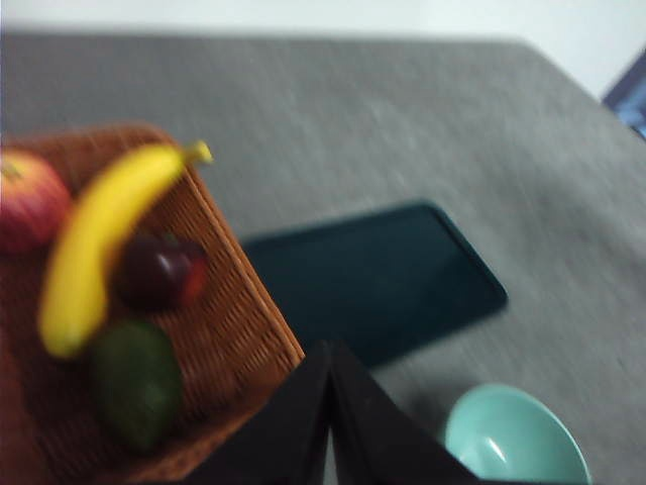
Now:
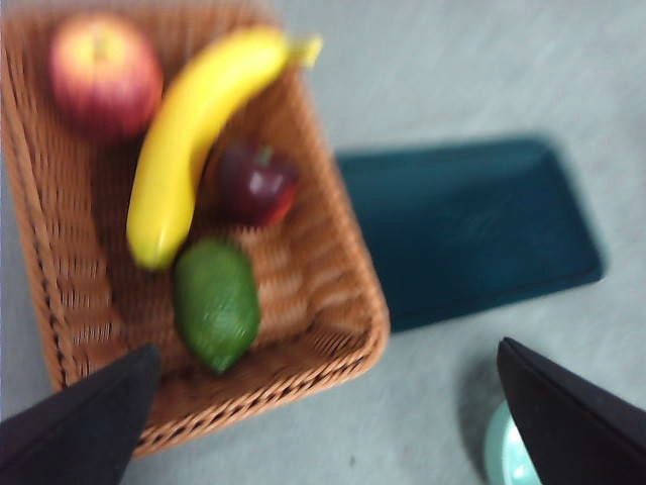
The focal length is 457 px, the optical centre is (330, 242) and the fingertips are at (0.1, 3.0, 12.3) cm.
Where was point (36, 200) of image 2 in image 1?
out of view
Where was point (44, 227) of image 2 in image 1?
out of view
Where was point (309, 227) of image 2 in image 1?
[222, 301]
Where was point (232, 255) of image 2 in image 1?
[148, 331]
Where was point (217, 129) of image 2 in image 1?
[126, 229]
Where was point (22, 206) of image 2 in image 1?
out of view
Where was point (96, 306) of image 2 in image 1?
[9, 416]
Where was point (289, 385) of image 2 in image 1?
[214, 439]
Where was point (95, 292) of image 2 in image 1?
[8, 403]
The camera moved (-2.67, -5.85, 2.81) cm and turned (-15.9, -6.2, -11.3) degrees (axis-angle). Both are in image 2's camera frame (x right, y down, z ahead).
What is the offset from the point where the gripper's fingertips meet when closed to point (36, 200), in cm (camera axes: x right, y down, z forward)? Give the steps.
In image 1: out of view, so can't triangulate
Depth ≈ 26.6 cm
Right of the camera ≈ -16.9 cm
Down from the camera ≈ -2.4 cm
Offset = (right, down, depth) − fingertips = (-16.9, -2.4, 26.6) − (0.1, 3.0, 12.3) = (-17.0, -5.4, 14.3) cm
Would the fingertips close on that exact spot? no
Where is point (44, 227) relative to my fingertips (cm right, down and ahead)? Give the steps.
In image 1: out of view, so can't triangulate
Depth ≈ 26.4 cm
Right of the camera = (x − centre x) × depth ÷ focal length = (44 − 330) × 26.4 ÷ 457 = -16.5 cm
Down from the camera = (y − centre y) × depth ÷ focal length = (227 − 242) × 26.4 ÷ 457 = -0.9 cm
Offset = (right, down, depth) − fingertips = (-16.5, -0.9, 26.4) − (0.1, 3.0, 12.3) = (-16.6, -3.9, 14.1) cm
Would the fingertips close on that exact spot? no
